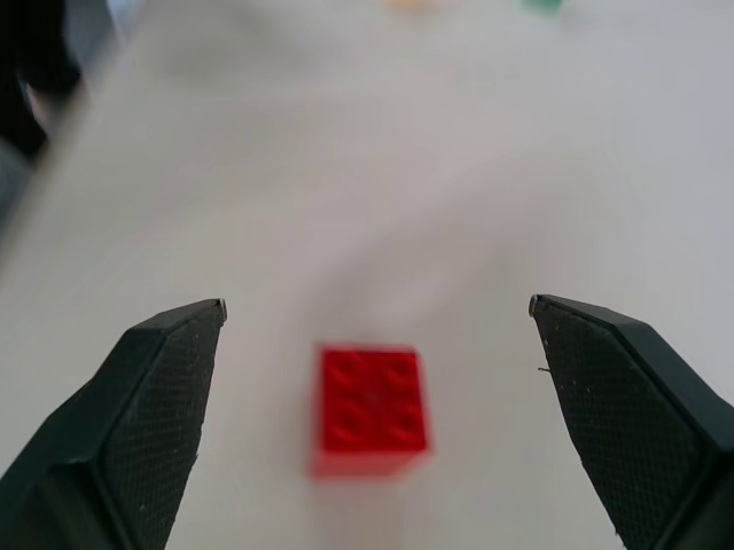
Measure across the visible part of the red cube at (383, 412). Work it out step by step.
True span ≈ 3.3 cm
Edge pixels: (313, 410), (427, 414)
Apparent span = √((427 - 313)² + (414 - 410)²) = 114 px
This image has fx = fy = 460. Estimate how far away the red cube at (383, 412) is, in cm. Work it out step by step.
Depth = focal length · true span / apparent span = 460 · 3.3 / 114 = 13.3 cm
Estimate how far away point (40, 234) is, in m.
0.19
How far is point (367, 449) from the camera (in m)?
0.12
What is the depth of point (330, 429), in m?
0.12
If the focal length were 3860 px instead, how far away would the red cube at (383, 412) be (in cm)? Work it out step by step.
Depth = focal length · true span / apparent span = 3860 · 3.3 / 114 = 111.7 cm
